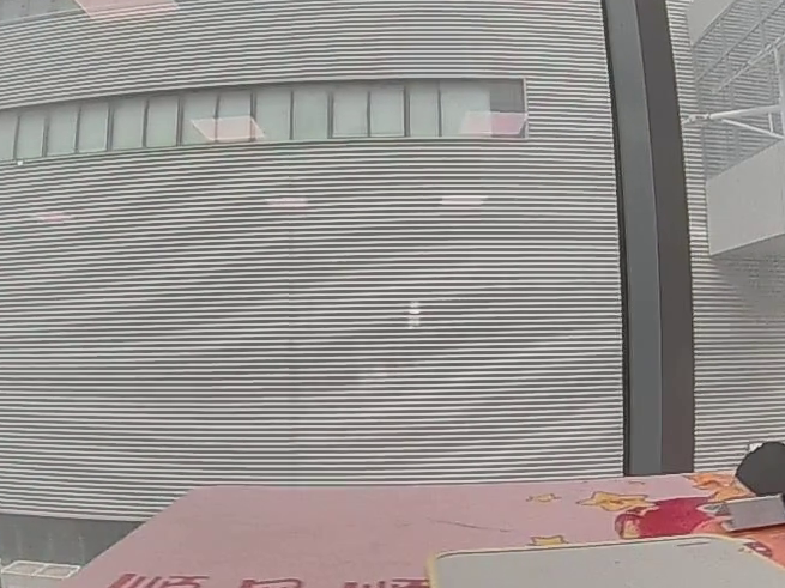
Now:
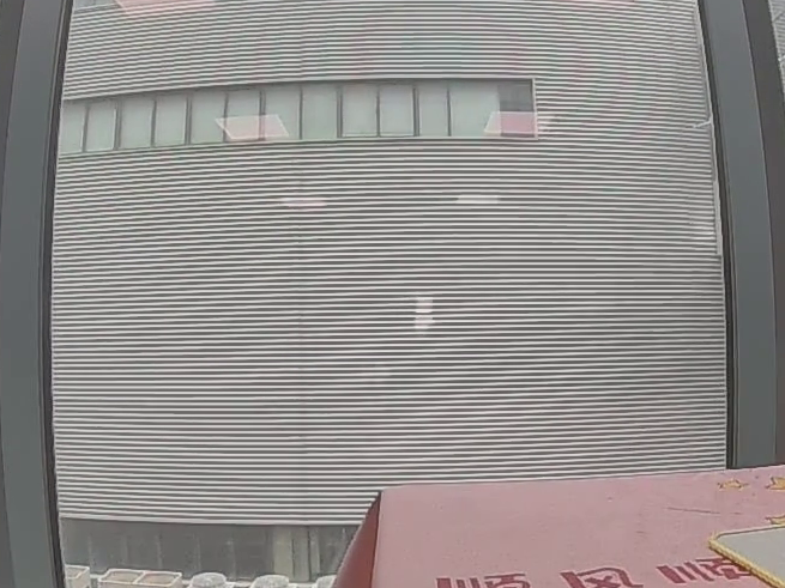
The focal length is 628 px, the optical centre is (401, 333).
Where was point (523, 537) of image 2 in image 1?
[258, 542]
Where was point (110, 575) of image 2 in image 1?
[22, 567]
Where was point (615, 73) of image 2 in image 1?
[505, 70]
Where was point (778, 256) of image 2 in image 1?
[666, 258]
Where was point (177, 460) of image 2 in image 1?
[72, 457]
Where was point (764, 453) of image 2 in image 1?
[651, 462]
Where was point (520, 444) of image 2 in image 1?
[399, 449]
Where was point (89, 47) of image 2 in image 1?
[0, 62]
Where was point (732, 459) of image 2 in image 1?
[625, 468]
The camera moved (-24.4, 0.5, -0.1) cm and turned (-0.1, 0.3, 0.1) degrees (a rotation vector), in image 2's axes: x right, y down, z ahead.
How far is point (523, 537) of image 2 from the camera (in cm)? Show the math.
Match in image 1: (258, 542)
Lens distortion: too large to triangulate
Depth ≈ 55.2 cm
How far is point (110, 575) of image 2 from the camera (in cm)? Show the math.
Match in image 1: (22, 567)
Lens distortion: too large to triangulate
Depth ≈ 120.6 cm
